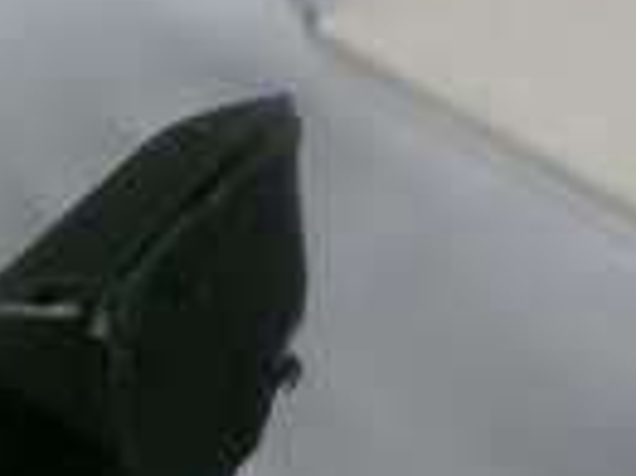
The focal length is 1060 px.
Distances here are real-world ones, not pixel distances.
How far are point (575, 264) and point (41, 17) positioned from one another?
0.747 ft

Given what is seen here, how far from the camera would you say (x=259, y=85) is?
1.021 feet

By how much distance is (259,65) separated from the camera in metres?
0.317

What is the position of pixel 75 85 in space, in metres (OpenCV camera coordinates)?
(-0.071, -0.047, 0.345)

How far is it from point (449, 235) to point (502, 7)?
0.067 m

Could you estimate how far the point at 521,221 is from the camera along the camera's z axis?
0.784ft

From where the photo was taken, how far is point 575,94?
23.9 centimetres

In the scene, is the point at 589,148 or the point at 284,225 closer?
the point at 284,225

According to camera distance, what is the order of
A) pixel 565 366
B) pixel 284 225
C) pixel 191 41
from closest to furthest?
1. pixel 284 225
2. pixel 565 366
3. pixel 191 41

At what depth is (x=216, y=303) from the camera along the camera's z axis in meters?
0.079

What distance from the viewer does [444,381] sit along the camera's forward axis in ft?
0.718

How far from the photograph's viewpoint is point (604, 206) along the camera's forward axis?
22.2cm

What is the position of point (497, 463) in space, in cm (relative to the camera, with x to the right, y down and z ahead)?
(3.4, 4.2, 20.2)

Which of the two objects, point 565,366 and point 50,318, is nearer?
point 50,318

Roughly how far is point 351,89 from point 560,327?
0.347 ft

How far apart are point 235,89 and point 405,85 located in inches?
2.50

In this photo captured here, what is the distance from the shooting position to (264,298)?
0.087 meters

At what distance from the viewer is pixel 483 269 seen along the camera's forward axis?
0.768 feet

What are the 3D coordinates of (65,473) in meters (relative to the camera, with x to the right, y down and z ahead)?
(-0.014, 0.014, 0.071)

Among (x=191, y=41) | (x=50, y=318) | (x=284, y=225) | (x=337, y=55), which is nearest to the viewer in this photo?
(x=50, y=318)

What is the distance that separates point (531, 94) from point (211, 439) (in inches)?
7.10
